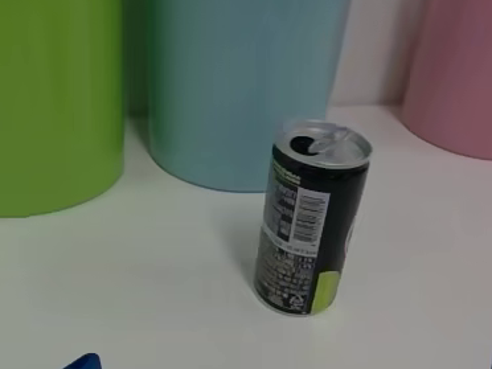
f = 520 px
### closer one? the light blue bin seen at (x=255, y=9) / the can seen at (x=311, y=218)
The can.

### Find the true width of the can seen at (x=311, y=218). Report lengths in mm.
50 mm.

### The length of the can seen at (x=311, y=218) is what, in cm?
11.2 cm.

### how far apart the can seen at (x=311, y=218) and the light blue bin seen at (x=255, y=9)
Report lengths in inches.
6.1 in.

